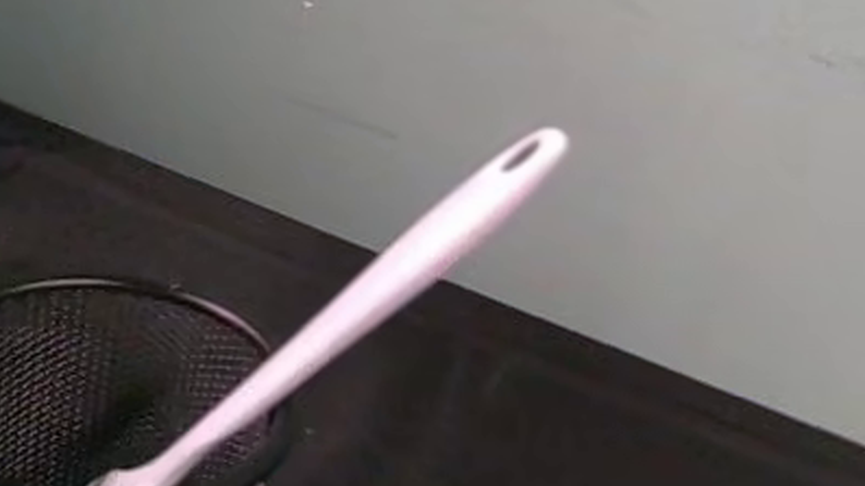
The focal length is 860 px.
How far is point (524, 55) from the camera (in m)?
0.736
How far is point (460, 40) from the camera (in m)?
0.745
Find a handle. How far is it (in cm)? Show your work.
Location: (500, 188)
Edge pixels: (147, 483), (564, 136)
Apparent size = √((564 - 147)² + (483 - 136)²) = 542 px
Actual size ≈ 12.9 cm
Depth = focal length · actual size / apparent size = 860 · 12.9 / 542 = 20.5 cm
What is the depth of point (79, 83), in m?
0.863
